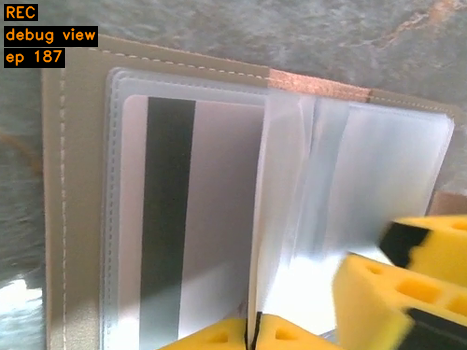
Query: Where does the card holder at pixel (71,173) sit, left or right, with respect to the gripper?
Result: Left.
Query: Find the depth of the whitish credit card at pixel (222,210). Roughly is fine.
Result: 4 inches.
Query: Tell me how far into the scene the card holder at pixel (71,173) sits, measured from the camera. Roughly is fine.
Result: 3 inches.
